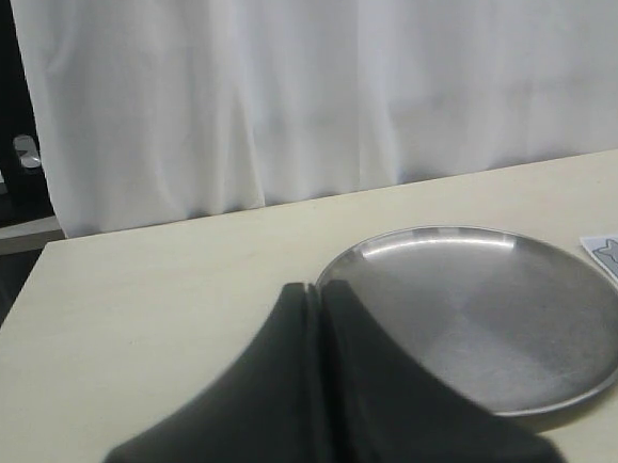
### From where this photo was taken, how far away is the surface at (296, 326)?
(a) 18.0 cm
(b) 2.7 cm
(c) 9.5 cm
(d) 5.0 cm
(c) 9.5 cm

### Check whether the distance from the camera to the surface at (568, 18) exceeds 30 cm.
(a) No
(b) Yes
(b) Yes

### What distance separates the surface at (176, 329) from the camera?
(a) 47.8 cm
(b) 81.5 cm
(a) 47.8 cm

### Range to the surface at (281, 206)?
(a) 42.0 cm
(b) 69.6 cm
(b) 69.6 cm

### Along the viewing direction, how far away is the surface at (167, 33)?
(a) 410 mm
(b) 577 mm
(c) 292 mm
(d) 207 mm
(b) 577 mm

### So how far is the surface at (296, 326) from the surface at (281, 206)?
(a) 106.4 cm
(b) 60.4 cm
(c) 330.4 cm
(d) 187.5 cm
(b) 60.4 cm

